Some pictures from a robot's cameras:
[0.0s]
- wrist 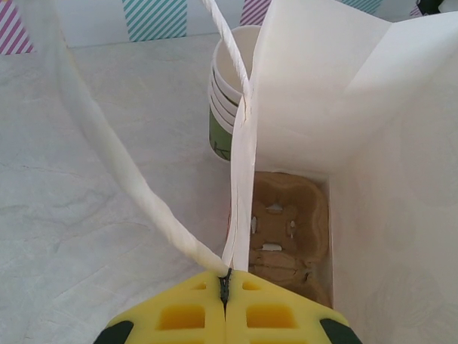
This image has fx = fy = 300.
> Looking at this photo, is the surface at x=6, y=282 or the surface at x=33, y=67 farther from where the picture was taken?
the surface at x=33, y=67
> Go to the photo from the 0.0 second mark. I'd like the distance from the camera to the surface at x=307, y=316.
6.5 centimetres
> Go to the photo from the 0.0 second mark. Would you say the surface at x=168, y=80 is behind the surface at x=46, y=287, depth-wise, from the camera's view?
yes
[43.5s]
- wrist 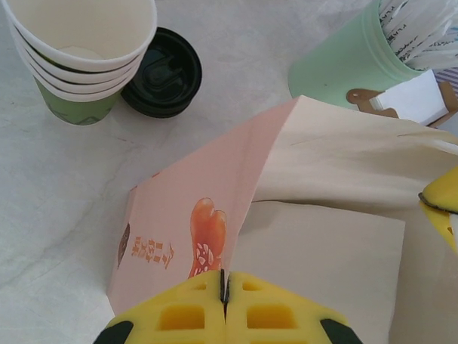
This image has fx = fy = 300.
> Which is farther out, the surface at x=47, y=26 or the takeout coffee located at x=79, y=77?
the surface at x=47, y=26
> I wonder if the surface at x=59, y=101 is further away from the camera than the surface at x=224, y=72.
no
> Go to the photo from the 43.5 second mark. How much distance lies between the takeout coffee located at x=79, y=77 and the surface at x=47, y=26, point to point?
8.0 centimetres
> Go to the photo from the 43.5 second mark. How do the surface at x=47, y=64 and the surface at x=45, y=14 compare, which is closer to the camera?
the surface at x=47, y=64
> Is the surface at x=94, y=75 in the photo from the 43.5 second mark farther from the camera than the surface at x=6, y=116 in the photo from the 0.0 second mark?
no
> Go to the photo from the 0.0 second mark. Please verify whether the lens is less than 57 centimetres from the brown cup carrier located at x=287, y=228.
yes
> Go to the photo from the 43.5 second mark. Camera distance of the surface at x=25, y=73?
29.4 centimetres
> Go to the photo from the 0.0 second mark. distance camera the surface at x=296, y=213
33.9 centimetres
